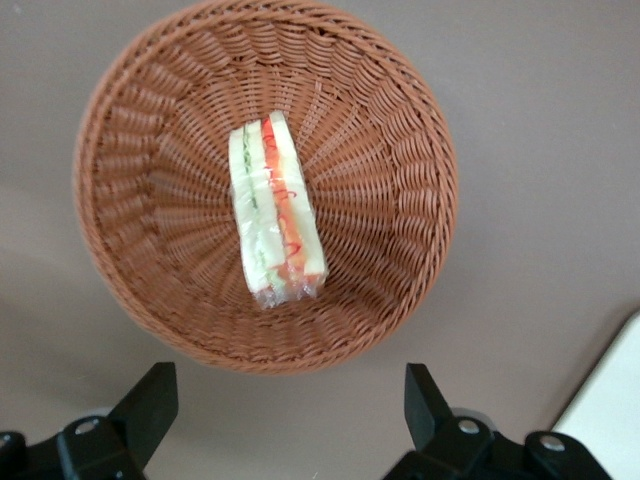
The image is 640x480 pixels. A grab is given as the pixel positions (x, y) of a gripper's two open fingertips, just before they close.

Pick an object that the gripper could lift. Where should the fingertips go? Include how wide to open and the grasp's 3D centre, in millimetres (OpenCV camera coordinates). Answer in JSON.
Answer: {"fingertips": [[235, 249], [324, 217]], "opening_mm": 68, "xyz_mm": [-31, -8, 273]}

